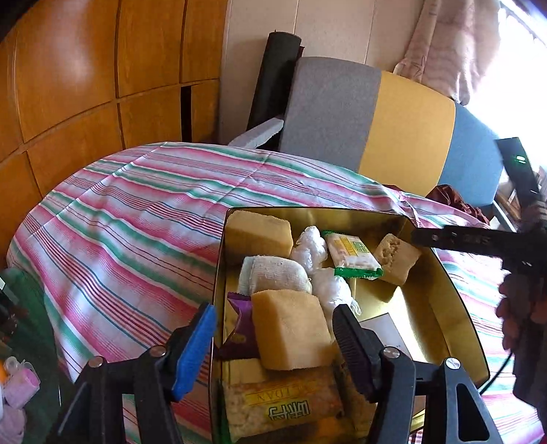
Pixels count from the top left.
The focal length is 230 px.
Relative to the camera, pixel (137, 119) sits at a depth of 0.719 m.
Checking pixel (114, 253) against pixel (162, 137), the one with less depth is pixel (114, 253).
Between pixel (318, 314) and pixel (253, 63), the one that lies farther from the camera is pixel (253, 63).
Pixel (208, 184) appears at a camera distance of 0.427 m.
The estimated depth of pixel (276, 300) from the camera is 0.167 m.
